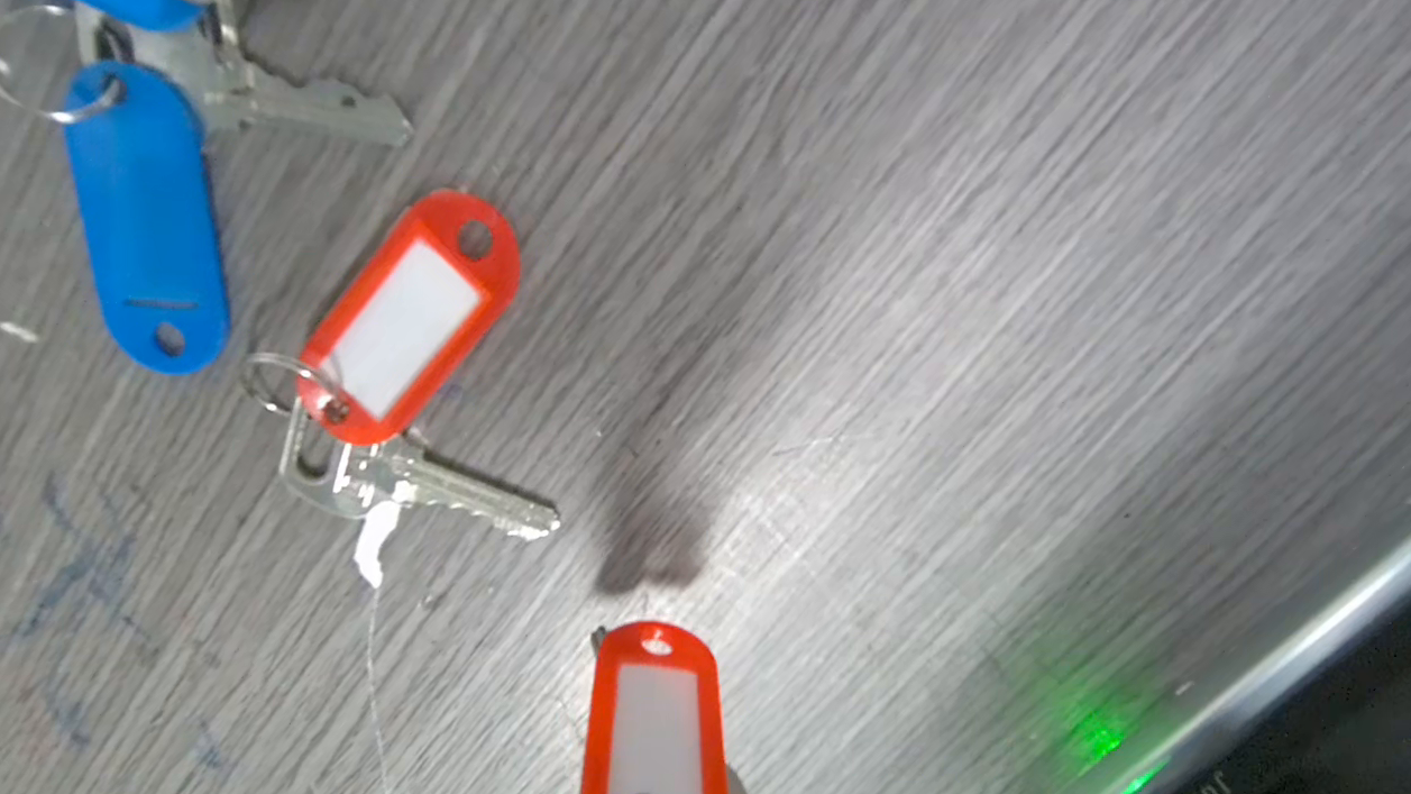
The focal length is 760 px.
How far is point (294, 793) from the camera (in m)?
0.172
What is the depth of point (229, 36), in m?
0.120
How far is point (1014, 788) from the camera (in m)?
0.167
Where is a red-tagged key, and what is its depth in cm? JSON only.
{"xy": [422, 304], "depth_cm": 13.2}
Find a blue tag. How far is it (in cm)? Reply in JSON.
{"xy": [138, 145], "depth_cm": 12.5}
